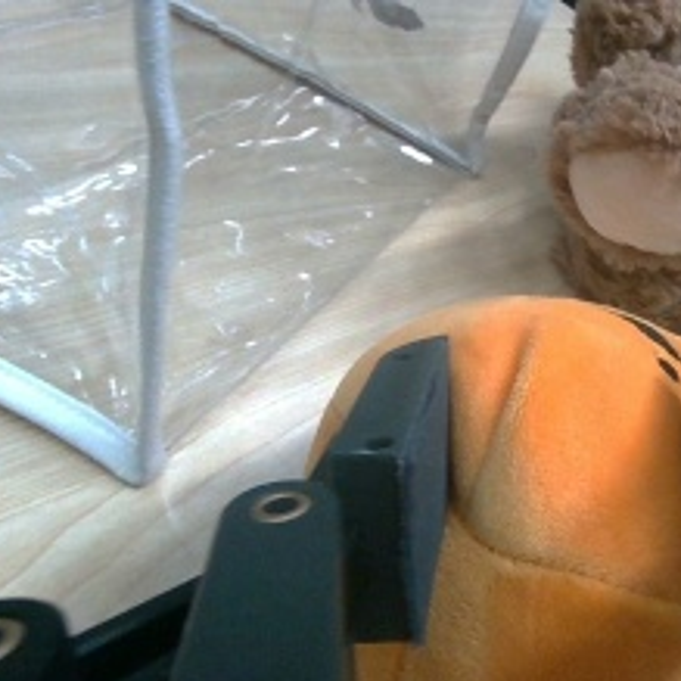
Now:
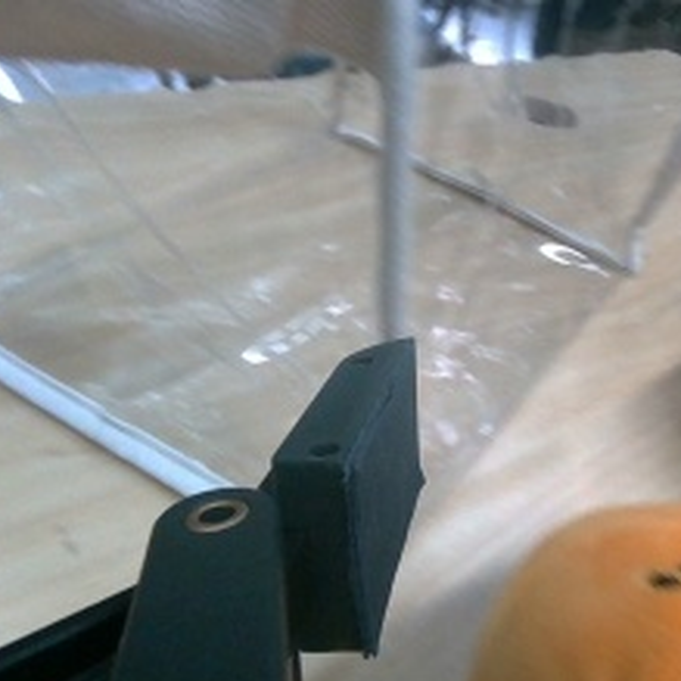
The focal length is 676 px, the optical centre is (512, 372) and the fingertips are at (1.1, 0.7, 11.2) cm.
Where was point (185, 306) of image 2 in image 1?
out of view
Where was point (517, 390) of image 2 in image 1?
[341, 274]
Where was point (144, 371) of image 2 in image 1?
out of view
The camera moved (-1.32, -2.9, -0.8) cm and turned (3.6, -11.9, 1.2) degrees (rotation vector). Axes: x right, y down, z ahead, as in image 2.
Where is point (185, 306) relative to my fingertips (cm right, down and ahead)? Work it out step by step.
Same point in image 1: out of view, so can't triangulate
Depth by eye ≈ 28.3 cm
Right of the camera = (x - centre x) · depth / focal length = (185 - 512) · 28.3 / 676 = -13.7 cm
Down from the camera = (y - centre y) · depth / focal length = (306 - 372) · 28.3 / 676 = -2.8 cm
Offset = (right, down, depth) - fingertips = (-13.7, -2.8, 28.3) - (1.1, 0.7, 11.2) = (-14.8, -3.5, 17.1) cm
Would closing now pinch that exact spot? no
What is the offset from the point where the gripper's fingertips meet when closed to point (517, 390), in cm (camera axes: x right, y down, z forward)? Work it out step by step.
Same point in image 1: (341, 274)
Lens distortion: small
With the camera's turn undone = (341, 274) rotated by (-3.6, 11.9, -1.2) degrees = (484, 321)
Parallax in y = 321 - 390 = -69 px
Pixels from centre = 321 - 372 = -51 px
Depth = (focal length · move down - pixels from centre · move ahead) / parallax = (676 · (-2.9) - (-51) · (-0.8)) / (-69) = (-1960.4 - 40.8) / (-69) = -2001.2 / (-69) = 29.0 cm
Right of the camera = (x - centre x) · depth / focal length = (517 - 512) · 29.0 / 676 = 0.2 cm
Down from the camera = (y - centre y) · depth / focal length = (390 - 372) · 29.0 / 676 = 0.8 cm
Offset = (right, down, depth) - fingertips = (0.2, 0.8, 29.0) - (1.1, 0.7, 11.2) = (-0.9, 0.1, 17.8) cm
Would closing now pinch that exact spot? no
